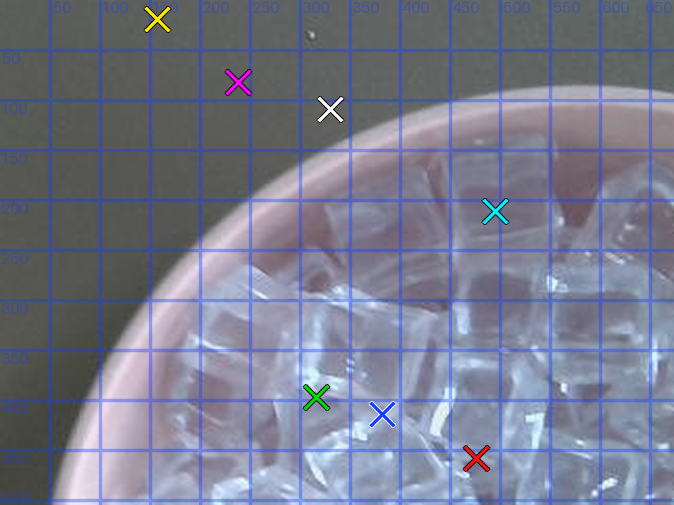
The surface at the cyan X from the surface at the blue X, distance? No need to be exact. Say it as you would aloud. Forty-nine millimetres.
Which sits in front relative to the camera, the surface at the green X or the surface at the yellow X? The surface at the green X.
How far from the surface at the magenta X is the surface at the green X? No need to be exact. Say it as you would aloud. Ninety-four millimetres.
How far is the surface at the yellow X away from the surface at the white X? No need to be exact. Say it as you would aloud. Fifty-two millimetres.
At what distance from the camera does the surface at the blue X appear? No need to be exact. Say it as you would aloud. Two hundred eleven millimetres.
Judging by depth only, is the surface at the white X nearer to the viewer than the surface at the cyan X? No.
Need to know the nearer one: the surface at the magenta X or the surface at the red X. The surface at the red X.
